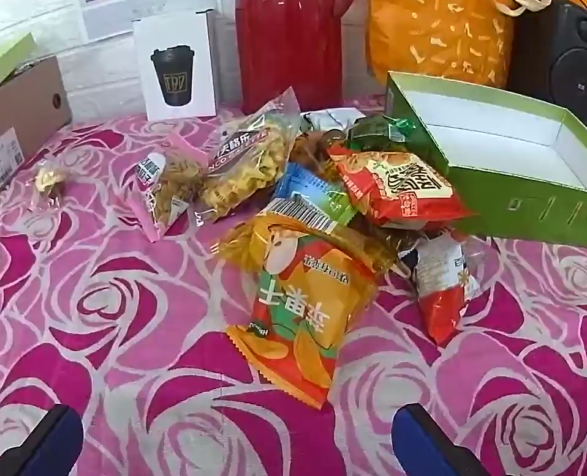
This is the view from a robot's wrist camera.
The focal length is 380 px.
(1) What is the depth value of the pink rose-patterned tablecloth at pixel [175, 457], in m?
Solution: 0.160 metres
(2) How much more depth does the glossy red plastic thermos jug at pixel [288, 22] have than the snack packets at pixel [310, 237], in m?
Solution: 0.205 metres
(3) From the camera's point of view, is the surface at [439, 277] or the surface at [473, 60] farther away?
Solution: the surface at [473, 60]
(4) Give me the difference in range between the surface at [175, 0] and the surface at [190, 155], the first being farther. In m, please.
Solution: 0.161 metres
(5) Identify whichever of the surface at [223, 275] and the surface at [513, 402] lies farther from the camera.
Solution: the surface at [223, 275]
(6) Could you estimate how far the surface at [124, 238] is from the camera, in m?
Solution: 0.288 metres
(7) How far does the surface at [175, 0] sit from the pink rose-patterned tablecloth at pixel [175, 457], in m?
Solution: 0.554 metres
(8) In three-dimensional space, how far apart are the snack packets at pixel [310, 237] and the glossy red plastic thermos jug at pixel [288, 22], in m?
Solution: 0.329 metres
